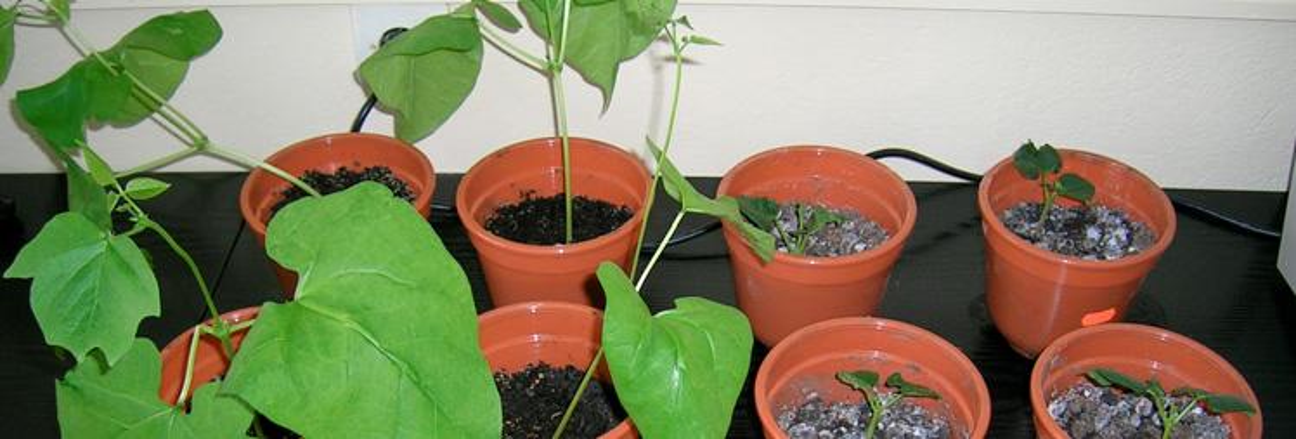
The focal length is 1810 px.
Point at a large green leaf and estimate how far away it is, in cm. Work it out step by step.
Location: (425, 73)
Edges: (392, 111), (473, 19)
Size in the image = √((473 − 392)² + (111 − 19)²) = 123 px
True size ≈ 7.2 cm
Distance from the camera = focal length × true size ÷ size in the image = 1810 × 7.2 ÷ 123 = 106.0 cm
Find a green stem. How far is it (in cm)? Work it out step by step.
Location: (664, 150)
Edges: (633, 278), (673, 25)
Size in the image = √((673 − 633)² + (278 − 25)²) = 256 px
True size ≈ 13.7 cm
Distance from the camera = focal length × true size ÷ size in the image = 1810 × 13.7 ÷ 256 = 96.9 cm
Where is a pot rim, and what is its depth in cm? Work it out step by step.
Location: (846, 155)
Edges: (721, 181), (915, 222)
Size in the image = √((915 − 721)² + (222 − 181)²) = 198 px
True size ≈ 11.5 cm
Distance from the camera = focal length × true size ÷ size in the image = 1810 × 11.5 ÷ 198 = 105.1 cm
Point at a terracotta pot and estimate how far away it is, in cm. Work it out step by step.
Location: (1059, 278)
Edges: (993, 320), (1146, 177)
Size in the image = √((1146 − 993)² + (320 − 177)²) = 209 px
True size ≈ 12.2 cm
Distance from the camera = focal length × true size ÷ size in the image = 1810 × 12.2 ÷ 209 = 105.7 cm
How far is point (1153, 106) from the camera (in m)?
1.171
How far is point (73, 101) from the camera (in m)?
0.944
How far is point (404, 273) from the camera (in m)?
0.831
